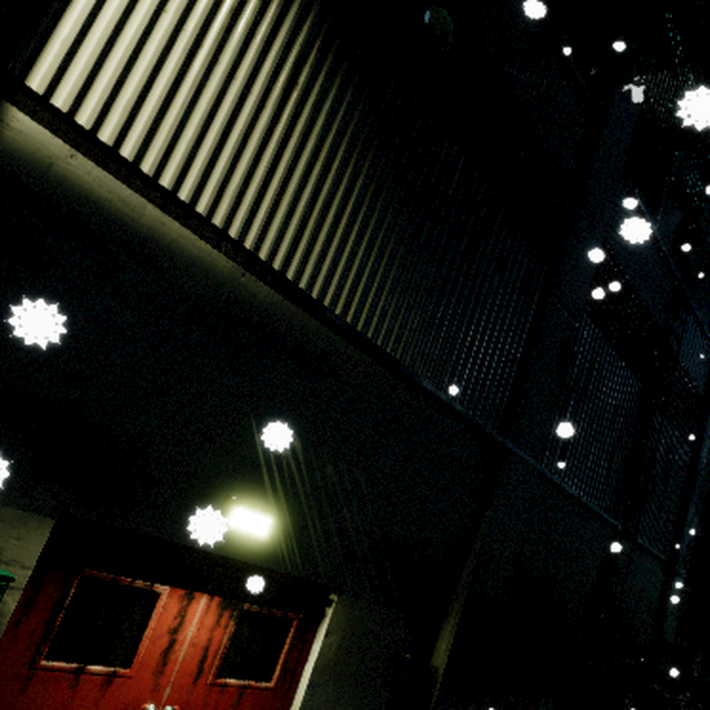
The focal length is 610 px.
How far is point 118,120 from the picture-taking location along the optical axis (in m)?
5.30

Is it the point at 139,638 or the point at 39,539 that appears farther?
the point at 139,638

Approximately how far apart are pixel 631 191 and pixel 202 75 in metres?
8.61

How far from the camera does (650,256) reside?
12041mm

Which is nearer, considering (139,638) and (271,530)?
(139,638)

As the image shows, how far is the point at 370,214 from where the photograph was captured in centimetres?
699

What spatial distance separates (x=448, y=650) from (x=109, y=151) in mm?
6546

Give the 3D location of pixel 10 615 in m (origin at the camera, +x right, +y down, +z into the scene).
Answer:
(-2.44, 1.91, 4.60)

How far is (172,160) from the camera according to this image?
5563 mm

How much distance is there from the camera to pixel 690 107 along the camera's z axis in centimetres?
175

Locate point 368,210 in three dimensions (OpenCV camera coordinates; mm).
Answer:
(213, -1520, 6976)

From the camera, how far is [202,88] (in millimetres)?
5768

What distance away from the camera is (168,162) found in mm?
5539

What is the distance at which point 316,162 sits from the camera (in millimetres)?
6532

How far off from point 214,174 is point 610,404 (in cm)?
828

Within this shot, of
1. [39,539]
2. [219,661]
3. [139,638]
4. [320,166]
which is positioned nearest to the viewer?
[39,539]

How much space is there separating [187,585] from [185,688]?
37.9 inches

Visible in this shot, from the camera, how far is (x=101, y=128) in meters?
5.21

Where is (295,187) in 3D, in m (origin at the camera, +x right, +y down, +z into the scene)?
(-0.50, -1.57, 6.36)

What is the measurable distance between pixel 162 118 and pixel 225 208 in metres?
0.79

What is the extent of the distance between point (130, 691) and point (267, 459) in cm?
230

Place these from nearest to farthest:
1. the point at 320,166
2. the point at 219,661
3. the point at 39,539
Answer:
1. the point at 39,539
2. the point at 219,661
3. the point at 320,166

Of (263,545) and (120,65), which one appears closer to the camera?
(120,65)
